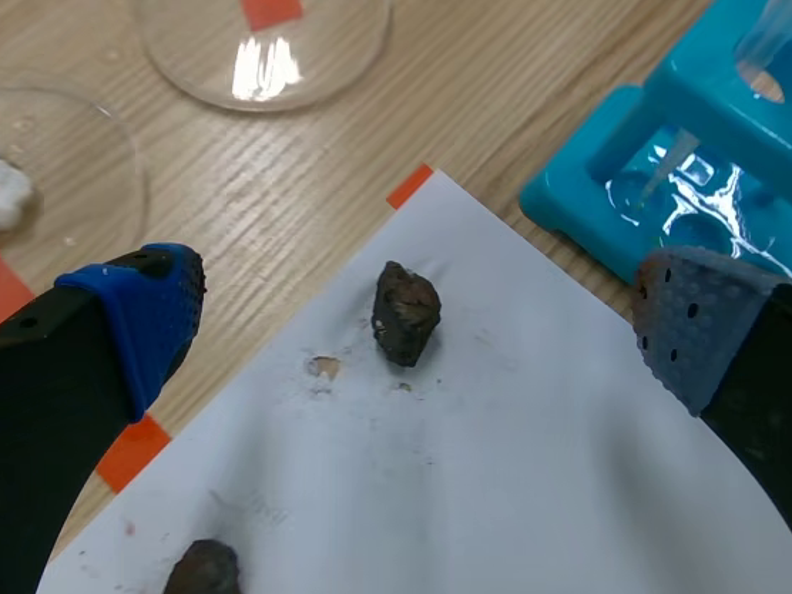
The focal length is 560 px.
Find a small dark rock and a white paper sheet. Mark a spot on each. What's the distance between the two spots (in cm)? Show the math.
Small dark rock: at (406, 314), depth ≈ 14.9 cm
White paper sheet: at (507, 487), depth ≈ 15.4 cm
Difference across the image ≈ 5.6 cm
Depth difference = 15.4 − 14.9 = 0.5 cm
Total distance = √(difference across the image² + depth difference²) = √(5.6² + 0.5²) = 5.6 cm
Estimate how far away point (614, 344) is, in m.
0.169
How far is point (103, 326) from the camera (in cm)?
8.4
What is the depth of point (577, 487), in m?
0.155
